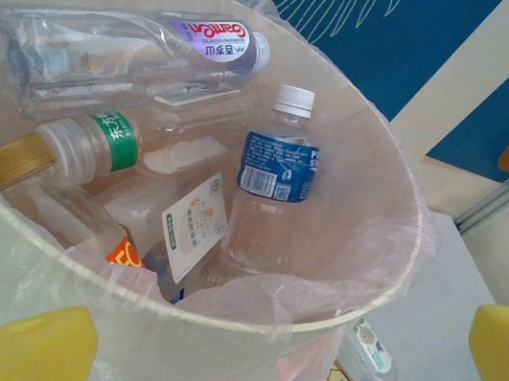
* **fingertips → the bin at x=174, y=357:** 58 mm
